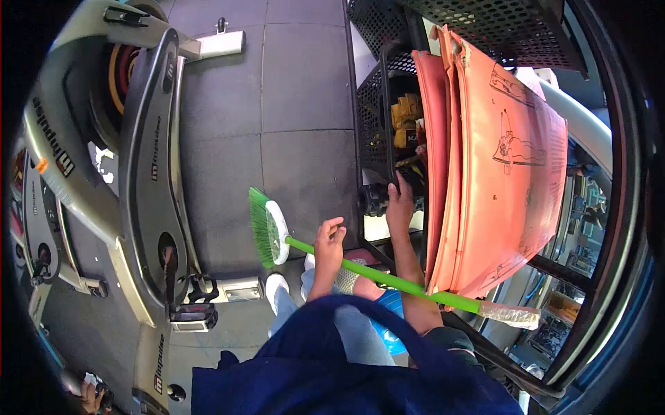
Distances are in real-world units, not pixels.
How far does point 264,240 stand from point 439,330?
0.676 meters

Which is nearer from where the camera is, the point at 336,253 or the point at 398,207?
the point at 336,253

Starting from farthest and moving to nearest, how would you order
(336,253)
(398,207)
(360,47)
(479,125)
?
(360,47)
(398,207)
(336,253)
(479,125)

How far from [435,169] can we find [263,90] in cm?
70.0

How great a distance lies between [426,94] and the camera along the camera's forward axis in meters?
0.271

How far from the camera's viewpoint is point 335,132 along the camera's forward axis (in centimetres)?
80.8

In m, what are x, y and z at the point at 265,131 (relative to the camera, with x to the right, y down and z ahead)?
(-0.260, -0.282, 0.726)

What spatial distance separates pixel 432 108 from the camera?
27.1cm

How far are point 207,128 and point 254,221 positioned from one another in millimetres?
410

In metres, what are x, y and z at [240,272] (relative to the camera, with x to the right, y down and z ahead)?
(-0.391, 0.265, 0.781)

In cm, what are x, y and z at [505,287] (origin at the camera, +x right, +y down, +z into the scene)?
(119.9, 56.7, 107.7)

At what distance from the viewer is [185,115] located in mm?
621

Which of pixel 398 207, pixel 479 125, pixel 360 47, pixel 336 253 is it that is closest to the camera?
pixel 479 125

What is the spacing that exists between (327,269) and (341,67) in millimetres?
768

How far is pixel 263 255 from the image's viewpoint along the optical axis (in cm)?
78.1

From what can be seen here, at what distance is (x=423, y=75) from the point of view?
269 millimetres

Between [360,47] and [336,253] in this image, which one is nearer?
[336,253]

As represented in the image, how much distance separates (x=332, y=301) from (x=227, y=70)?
0.848 meters

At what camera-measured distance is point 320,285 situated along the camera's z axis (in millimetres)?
382

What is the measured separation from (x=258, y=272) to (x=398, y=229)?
0.620 meters

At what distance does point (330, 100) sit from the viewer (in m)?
0.769

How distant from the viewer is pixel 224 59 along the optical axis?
596 mm
